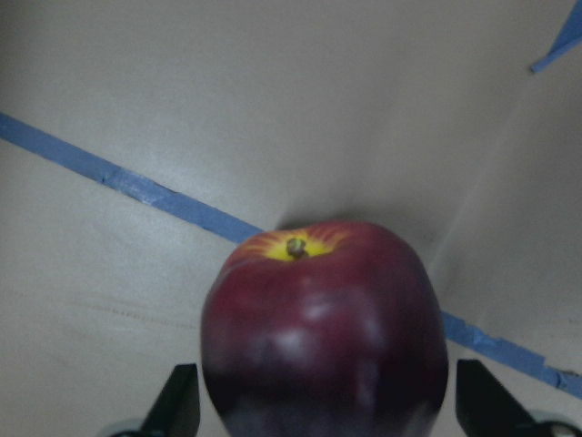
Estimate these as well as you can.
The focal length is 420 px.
| fingertip-to-apple at (322, 339) distance | 4.9 centimetres. |
